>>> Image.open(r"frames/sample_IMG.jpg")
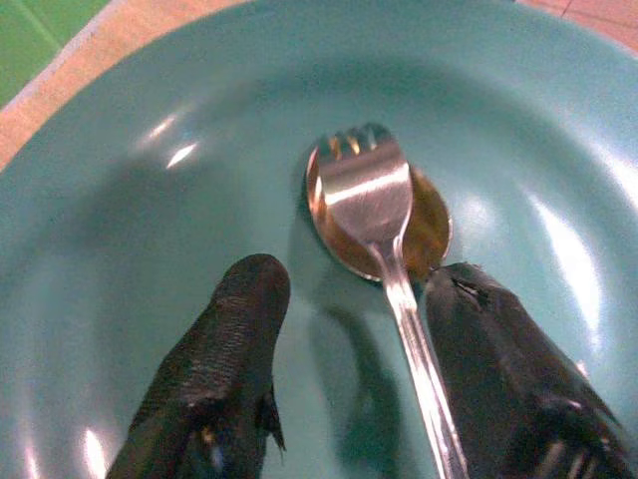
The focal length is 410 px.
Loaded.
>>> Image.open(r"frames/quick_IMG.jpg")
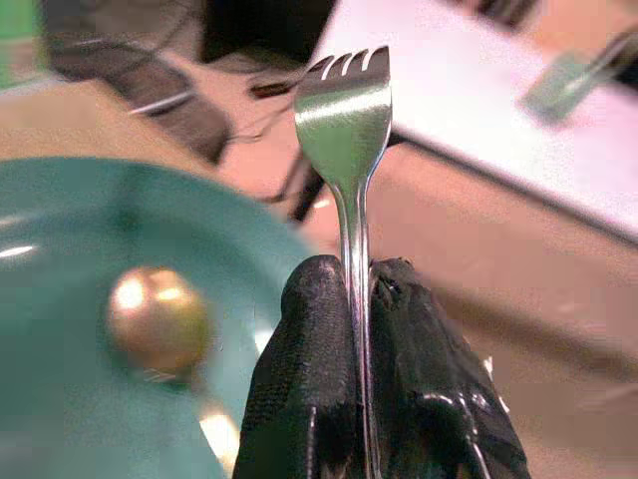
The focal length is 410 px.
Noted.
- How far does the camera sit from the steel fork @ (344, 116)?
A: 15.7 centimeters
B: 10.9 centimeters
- B: 10.9 centimeters
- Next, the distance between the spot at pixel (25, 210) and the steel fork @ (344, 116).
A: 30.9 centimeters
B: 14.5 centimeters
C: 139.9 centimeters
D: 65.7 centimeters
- B: 14.5 centimeters
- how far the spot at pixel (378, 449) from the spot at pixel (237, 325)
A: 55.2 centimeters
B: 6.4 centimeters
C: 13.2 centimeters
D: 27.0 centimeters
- C: 13.2 centimeters
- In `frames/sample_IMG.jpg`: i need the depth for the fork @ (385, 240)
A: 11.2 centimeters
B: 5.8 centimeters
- A: 11.2 centimeters
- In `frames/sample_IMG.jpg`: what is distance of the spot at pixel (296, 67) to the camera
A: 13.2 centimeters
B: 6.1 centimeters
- A: 13.2 centimeters
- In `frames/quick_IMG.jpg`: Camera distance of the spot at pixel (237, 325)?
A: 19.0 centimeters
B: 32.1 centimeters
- A: 19.0 centimeters
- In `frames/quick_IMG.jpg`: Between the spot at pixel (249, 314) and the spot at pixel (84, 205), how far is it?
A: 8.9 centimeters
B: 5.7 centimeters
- A: 8.9 centimeters
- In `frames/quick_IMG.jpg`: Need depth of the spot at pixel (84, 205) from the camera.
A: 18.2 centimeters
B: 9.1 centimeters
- A: 18.2 centimeters
